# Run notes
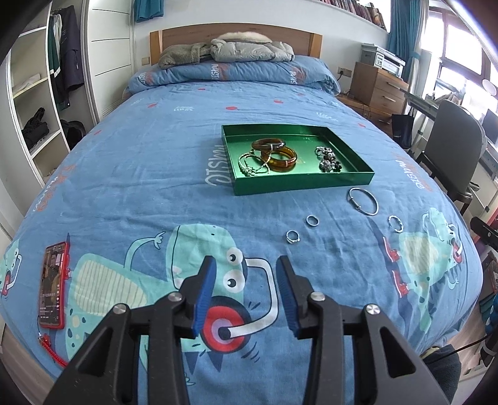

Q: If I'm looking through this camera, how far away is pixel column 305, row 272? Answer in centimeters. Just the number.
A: 23.3
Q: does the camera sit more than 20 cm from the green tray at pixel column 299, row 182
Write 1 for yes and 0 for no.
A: 1
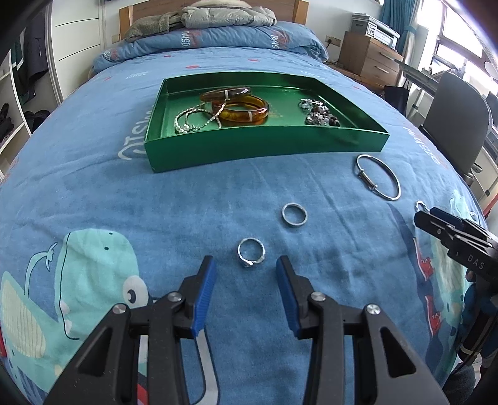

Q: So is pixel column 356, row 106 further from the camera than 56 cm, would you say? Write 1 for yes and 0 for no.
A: 0
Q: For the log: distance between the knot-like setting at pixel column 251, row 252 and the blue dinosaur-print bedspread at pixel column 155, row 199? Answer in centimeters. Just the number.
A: 8.8
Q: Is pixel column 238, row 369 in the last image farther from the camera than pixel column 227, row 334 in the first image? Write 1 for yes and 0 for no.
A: 0
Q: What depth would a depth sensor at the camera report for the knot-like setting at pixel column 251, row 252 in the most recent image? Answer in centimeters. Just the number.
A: 12.9
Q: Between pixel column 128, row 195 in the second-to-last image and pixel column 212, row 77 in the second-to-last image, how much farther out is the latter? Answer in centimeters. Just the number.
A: 72.8
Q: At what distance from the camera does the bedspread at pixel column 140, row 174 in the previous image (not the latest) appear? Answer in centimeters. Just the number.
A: 34.2
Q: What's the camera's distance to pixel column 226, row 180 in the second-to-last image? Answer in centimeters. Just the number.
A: 33.3
